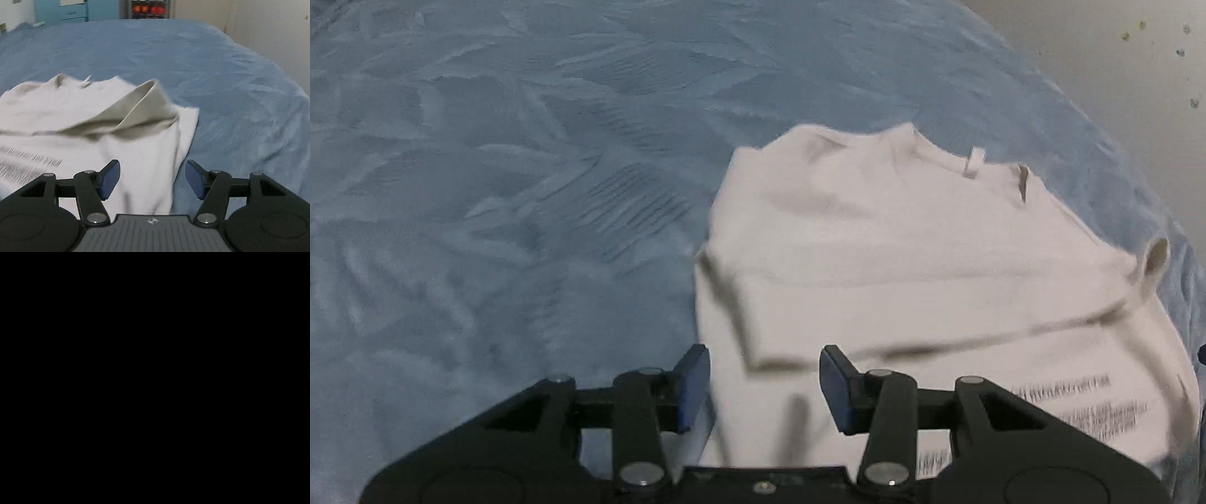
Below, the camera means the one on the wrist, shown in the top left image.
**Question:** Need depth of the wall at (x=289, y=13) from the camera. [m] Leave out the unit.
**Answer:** 0.989

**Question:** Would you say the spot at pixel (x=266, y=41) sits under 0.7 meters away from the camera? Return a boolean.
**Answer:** false

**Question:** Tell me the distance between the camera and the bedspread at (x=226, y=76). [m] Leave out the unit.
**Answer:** 0.407

